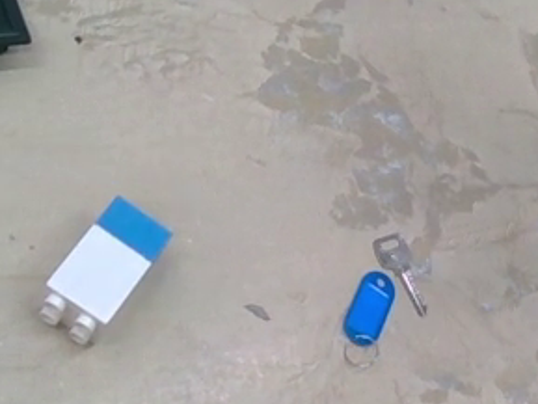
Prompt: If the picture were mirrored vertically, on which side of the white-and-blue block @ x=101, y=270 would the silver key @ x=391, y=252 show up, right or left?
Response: right

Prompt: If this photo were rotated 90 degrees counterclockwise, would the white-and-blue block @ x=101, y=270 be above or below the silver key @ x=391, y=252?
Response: below

